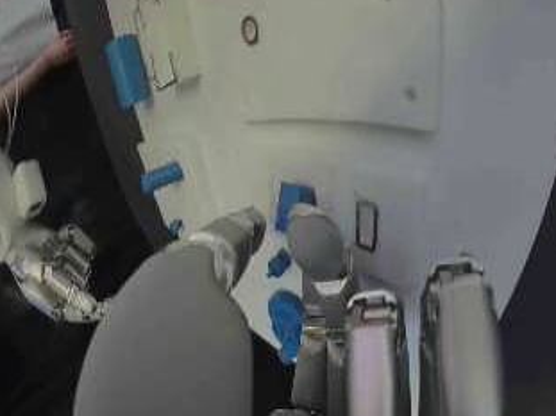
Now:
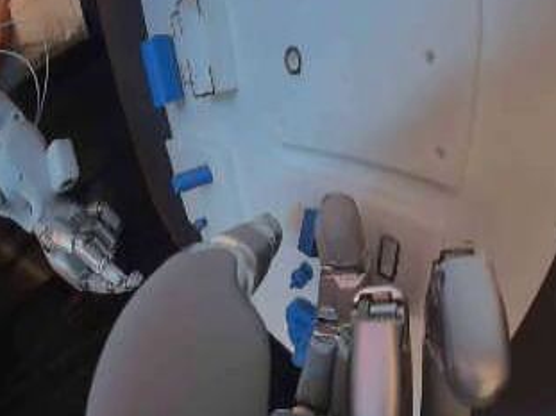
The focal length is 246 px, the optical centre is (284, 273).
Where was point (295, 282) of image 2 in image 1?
[274, 271]
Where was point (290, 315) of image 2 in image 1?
[273, 308]
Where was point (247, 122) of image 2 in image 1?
[212, 107]
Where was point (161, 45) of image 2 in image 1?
[126, 45]
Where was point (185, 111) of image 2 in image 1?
[153, 110]
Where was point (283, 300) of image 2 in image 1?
[265, 293]
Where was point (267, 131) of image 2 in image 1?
[232, 112]
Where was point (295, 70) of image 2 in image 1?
[253, 39]
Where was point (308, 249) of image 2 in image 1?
[285, 223]
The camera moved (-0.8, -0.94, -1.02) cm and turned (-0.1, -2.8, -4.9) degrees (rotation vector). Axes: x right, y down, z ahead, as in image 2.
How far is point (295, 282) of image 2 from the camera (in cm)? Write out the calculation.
Same point in image 1: (274, 271)
Lens distortion: small
With the camera's turn undone = (274, 271) rotated by (0.1, 2.8, 4.9) degrees = (286, 270)
Parallax in y = 270 - 282 = -12 px
Pixels from centre = 270 - 273 = -3 px
Depth = (focal length * move down - pixels from centre * move ahead) / parallax = (246 * (-0.94) - (-3) * (-1.02)) / (-12) = (-231.24 - 3.06) / (-12) = -234.3 / (-12) = 19.5 cm
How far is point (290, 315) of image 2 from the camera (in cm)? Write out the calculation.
Same point in image 1: (273, 308)
Lens distortion: too large to triangulate
Estimated depth ~ 23.4 cm
